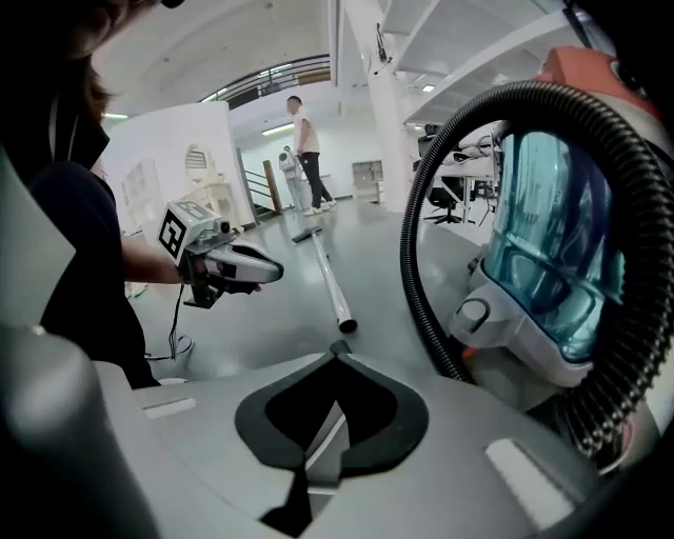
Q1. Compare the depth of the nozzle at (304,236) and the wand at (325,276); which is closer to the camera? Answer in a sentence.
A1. Of the nozzle at (304,236) and the wand at (325,276), the one in front from the camera's view is the wand.

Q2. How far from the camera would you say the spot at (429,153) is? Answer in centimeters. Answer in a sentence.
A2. Looking through the camera, the spot at (429,153) is about 22.3 cm away.

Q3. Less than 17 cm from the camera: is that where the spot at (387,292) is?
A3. no

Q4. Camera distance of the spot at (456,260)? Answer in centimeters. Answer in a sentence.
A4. The camera sees the spot at (456,260) at a depth of 45.5 cm.

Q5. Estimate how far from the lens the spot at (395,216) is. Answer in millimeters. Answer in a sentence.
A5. From where the picture was taken, the spot at (395,216) is about 1196 mm away.

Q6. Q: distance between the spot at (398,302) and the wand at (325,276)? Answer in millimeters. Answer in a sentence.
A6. The wand at (325,276) lies at a distance from the spot at (398,302) of about 240 mm.

